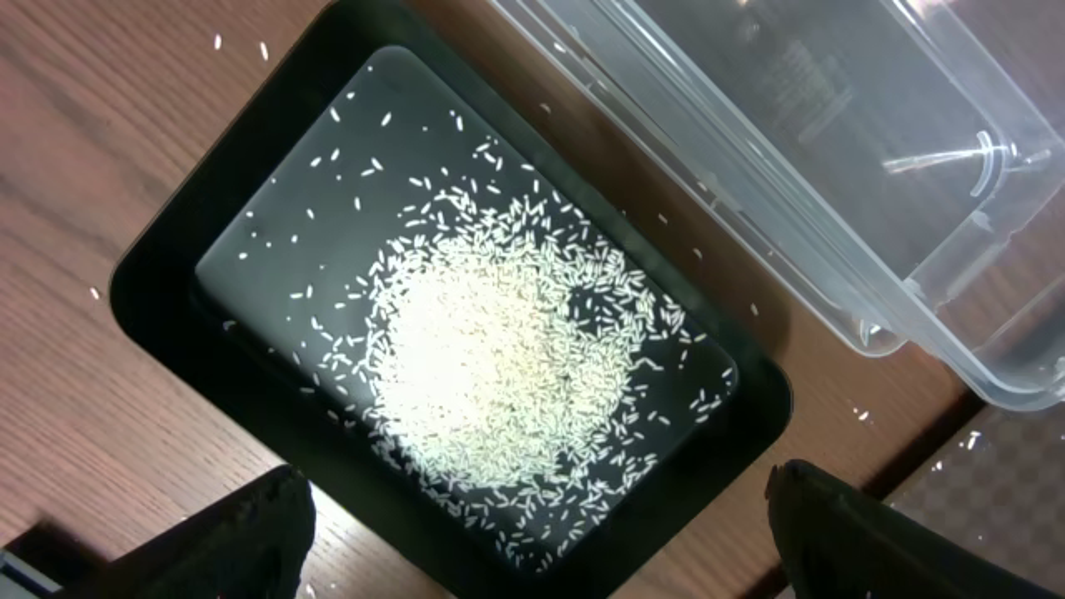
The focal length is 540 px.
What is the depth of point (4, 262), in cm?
27.1
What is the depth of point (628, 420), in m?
0.288
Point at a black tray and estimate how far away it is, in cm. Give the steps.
Position in the image: (172, 315)
Opposite edges: (223, 136), (692, 517)
Span in pixels = √((692 - 223)² + (517 - 136)²) = 604 px
Actual span ≈ 27.8 cm
Distance from the camera = focal length × actual span / span in pixels = 540 × 27.8 / 604 = 24.9 cm
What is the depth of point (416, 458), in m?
0.290
